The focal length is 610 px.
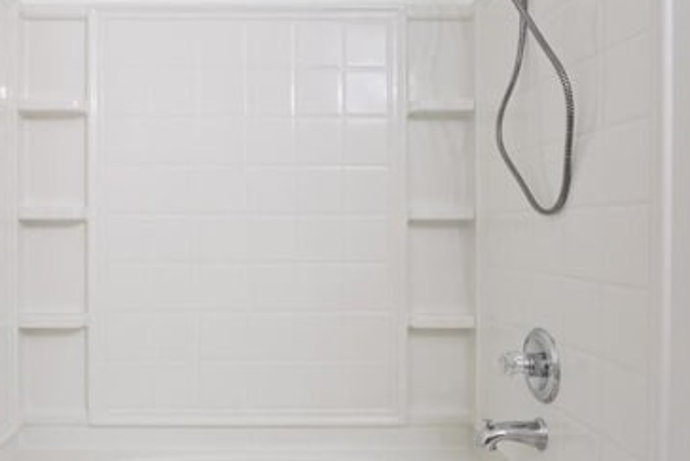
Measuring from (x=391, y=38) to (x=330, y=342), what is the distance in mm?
816

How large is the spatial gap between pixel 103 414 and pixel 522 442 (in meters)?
1.01

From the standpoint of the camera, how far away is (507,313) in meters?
1.50

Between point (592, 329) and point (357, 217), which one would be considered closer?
point (592, 329)

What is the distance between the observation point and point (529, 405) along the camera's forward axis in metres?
1.36

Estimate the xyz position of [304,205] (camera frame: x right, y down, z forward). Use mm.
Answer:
(-114, -65, 1621)

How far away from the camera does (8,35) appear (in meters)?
1.43

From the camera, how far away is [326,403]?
1.63m

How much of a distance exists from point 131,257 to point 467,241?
2.94ft

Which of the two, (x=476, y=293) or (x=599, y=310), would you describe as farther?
(x=476, y=293)

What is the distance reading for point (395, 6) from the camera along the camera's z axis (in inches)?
65.0

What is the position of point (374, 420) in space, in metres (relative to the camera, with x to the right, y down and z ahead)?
(0.07, 0.50, 1.64)

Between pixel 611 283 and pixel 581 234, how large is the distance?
5.0 inches

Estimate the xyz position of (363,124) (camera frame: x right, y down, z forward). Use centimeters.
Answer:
(4, -28, 164)

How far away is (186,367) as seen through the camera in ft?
5.15

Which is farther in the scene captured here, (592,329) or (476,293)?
(476,293)

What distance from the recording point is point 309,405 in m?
1.62

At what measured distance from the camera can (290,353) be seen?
63.6 inches

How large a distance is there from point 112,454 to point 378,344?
754mm

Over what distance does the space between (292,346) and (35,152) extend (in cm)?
86

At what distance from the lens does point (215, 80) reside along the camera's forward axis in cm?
159
